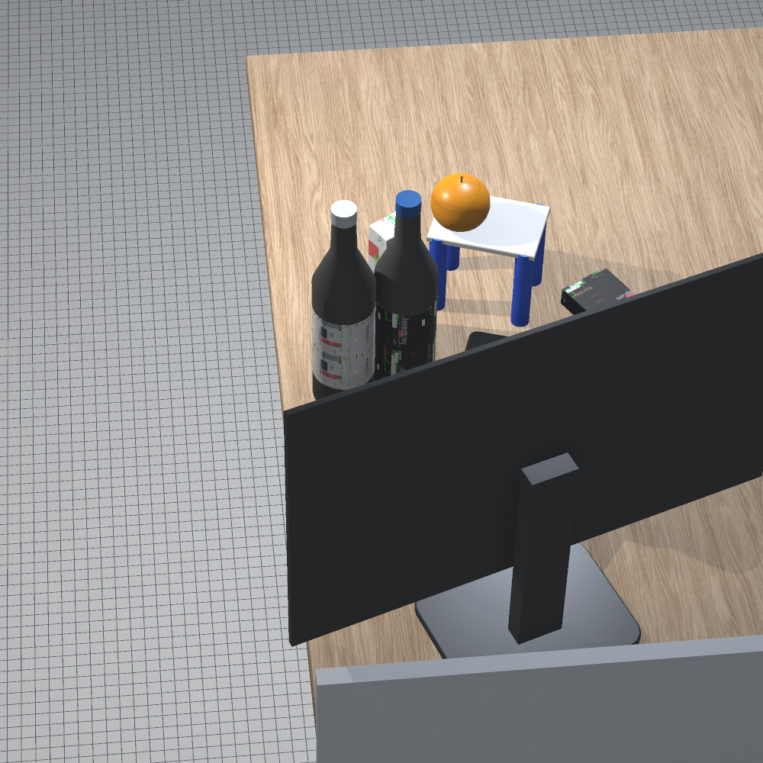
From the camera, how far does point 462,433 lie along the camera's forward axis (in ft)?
8.023

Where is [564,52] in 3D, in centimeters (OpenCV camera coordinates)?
(26.1, -46.9, 345.5)

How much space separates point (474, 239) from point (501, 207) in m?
0.068

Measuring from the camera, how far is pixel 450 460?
246.8cm

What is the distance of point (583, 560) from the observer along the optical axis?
279.3 cm

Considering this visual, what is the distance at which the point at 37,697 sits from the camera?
348.0 centimetres

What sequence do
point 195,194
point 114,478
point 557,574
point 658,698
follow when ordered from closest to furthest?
point 658,698 < point 557,574 < point 114,478 < point 195,194

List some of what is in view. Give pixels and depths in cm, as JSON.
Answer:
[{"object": "monitor", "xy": [523, 468], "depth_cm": 252.8}]

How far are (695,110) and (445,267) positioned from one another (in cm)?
54.0

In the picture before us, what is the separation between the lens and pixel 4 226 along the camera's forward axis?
4167mm

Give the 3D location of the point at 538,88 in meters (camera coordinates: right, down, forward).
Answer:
(0.220, -0.410, 3.397)

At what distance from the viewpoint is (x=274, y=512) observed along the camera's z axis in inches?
146.76

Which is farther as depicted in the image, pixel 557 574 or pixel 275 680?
pixel 275 680

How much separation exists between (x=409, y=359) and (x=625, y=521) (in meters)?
0.382

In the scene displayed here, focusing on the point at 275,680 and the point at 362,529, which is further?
the point at 275,680

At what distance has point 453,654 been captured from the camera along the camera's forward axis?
106.19 inches

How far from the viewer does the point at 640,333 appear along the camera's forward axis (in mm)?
2464

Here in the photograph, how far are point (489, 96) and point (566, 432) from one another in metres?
0.974
